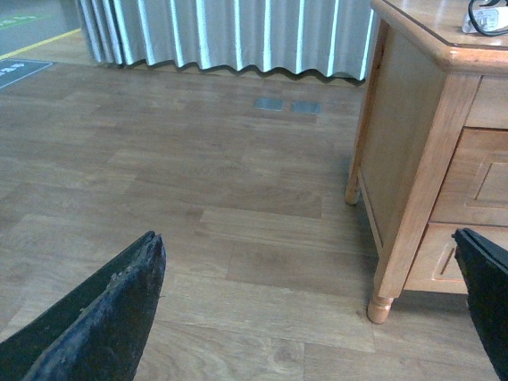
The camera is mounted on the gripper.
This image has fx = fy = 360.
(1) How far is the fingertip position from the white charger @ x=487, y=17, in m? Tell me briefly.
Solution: The Euclidean distance from the gripper fingertips to the white charger @ x=487, y=17 is 0.437 metres.
